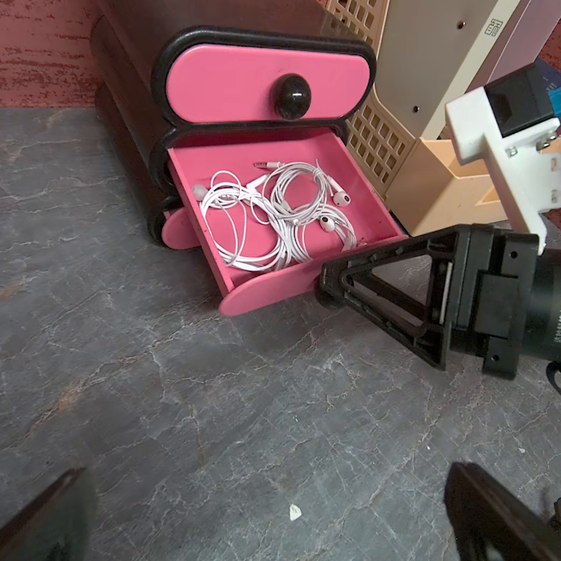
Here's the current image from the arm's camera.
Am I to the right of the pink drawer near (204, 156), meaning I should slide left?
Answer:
yes
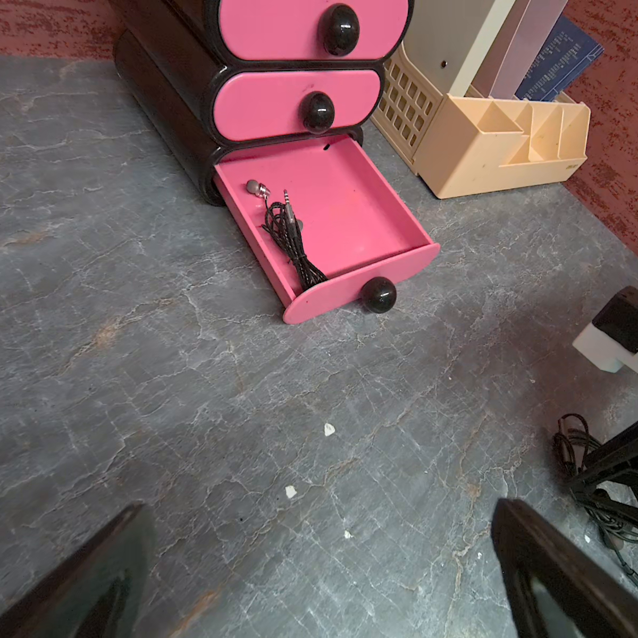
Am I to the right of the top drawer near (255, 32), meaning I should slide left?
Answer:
yes
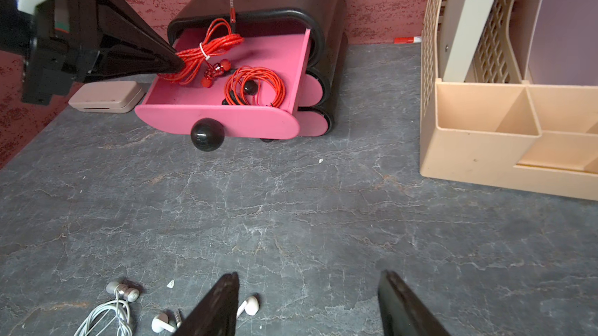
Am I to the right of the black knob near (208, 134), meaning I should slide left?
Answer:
yes
